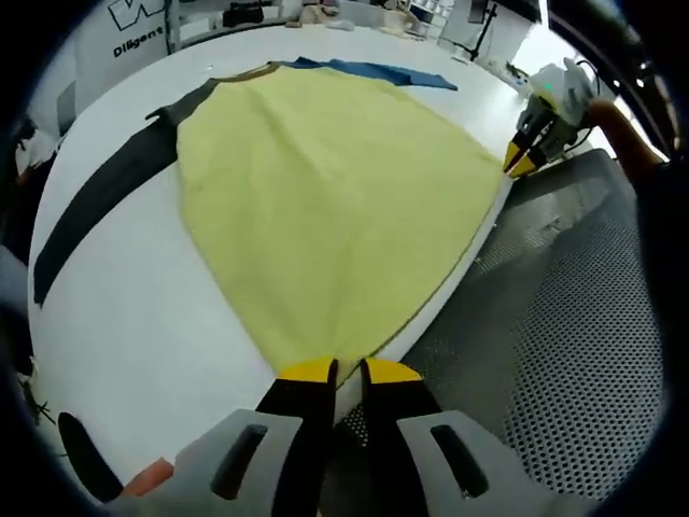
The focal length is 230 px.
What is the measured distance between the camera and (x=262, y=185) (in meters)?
0.166

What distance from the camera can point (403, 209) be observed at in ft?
0.602

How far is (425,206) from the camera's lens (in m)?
0.190

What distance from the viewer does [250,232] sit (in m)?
0.148

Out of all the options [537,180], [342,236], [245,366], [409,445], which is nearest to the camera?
[409,445]

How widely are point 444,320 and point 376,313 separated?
52 mm

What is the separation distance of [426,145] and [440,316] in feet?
0.644

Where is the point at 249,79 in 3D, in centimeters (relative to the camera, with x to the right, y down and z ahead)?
(-15.7, -27.9, 24.9)

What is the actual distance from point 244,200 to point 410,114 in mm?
254

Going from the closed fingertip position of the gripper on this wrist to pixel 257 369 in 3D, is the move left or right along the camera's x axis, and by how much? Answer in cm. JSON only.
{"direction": "left", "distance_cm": 5.1}

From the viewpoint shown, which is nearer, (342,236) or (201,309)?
(201,309)

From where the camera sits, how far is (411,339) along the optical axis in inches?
5.46

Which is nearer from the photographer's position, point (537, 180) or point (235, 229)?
point (235, 229)

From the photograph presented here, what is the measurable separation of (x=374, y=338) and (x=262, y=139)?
20.1cm

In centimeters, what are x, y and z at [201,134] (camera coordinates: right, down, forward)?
(-15.6, -13.1, 17.8)

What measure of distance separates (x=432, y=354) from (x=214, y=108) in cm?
34.3

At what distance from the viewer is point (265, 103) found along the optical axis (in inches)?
8.60

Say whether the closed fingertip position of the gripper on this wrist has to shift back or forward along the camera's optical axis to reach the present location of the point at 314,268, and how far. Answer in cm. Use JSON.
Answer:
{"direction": "forward", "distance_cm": 2.2}

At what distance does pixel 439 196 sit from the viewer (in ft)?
0.658

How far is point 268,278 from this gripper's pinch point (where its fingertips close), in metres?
0.063

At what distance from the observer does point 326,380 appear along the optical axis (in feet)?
0.280

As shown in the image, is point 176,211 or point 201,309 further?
point 176,211

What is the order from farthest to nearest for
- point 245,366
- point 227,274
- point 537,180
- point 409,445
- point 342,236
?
point 537,180
point 342,236
point 227,274
point 245,366
point 409,445

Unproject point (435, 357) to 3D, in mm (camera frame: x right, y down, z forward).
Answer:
(56, 65, 134)

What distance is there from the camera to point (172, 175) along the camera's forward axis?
158 millimetres

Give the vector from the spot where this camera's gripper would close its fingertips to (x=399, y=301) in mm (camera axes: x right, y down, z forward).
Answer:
(36, -22, 24)
